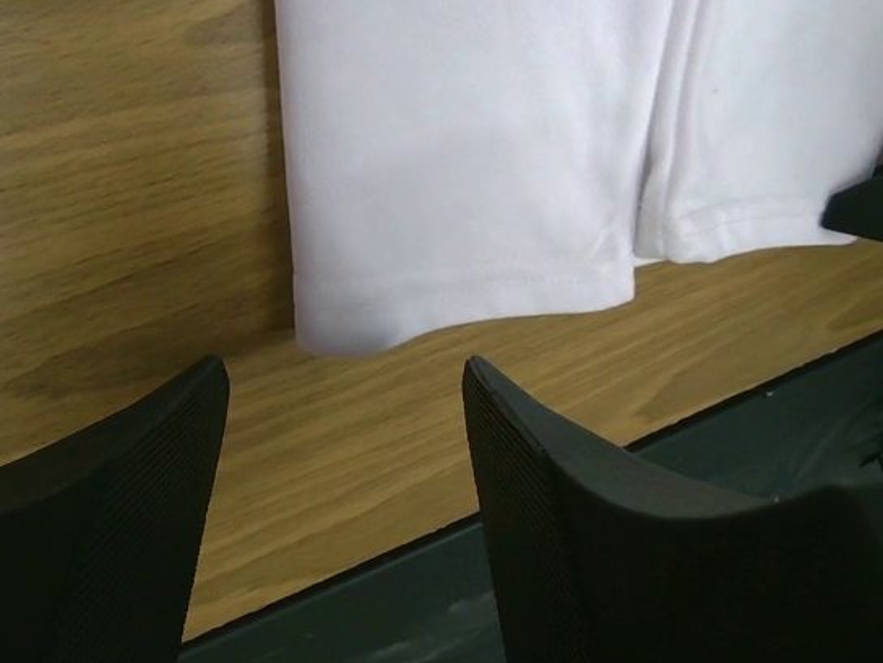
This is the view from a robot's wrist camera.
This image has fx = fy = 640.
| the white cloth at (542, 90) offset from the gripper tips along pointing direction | 70 mm. |
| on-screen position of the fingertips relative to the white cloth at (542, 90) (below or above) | Below. |
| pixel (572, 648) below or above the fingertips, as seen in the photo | Below. |
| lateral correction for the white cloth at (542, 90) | Right. |
